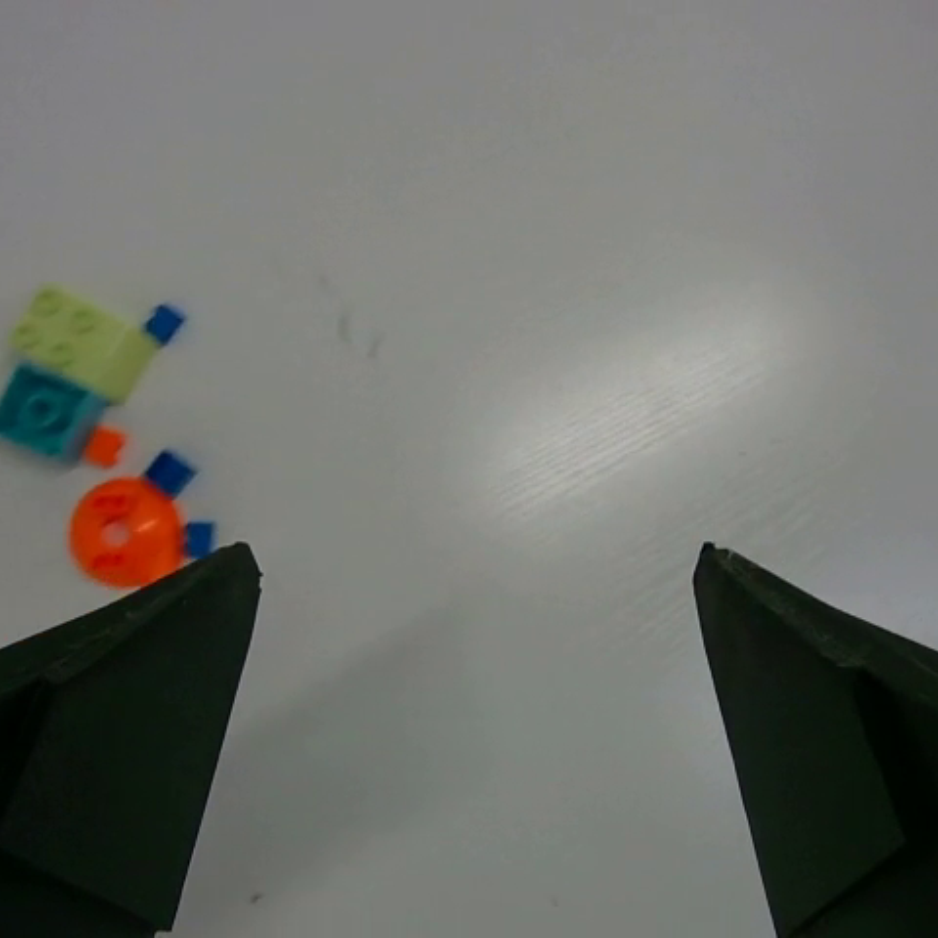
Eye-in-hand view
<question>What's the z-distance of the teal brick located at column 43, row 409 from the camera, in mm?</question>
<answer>approximately 312 mm</answer>
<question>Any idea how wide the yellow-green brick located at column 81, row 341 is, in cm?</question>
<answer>approximately 3 cm</answer>
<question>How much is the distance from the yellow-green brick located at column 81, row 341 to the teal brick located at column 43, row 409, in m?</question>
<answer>approximately 0.03 m</answer>
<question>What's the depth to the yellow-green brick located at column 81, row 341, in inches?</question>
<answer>approximately 12 in</answer>
